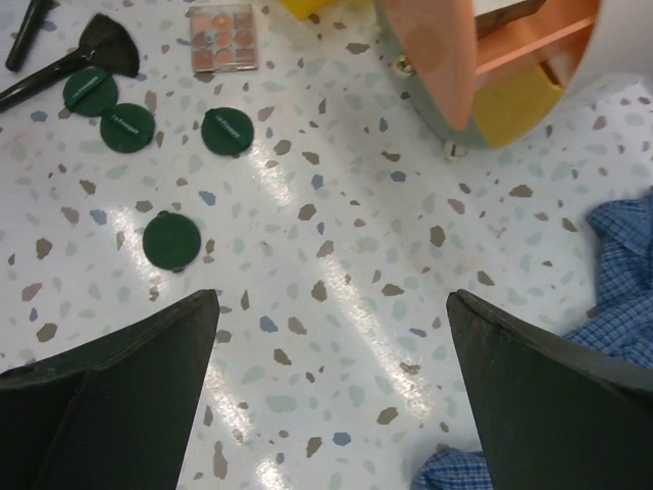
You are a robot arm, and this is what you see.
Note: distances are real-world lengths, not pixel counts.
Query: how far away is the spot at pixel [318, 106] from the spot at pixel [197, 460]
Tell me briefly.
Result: Around 35.3 cm, point to point.
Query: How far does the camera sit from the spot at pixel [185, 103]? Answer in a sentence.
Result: The spot at pixel [185, 103] sits about 40.3 cm away.
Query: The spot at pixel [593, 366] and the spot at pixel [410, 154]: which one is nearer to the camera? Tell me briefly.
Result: The spot at pixel [593, 366].
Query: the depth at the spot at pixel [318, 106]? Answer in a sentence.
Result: Its depth is about 41.2 cm.
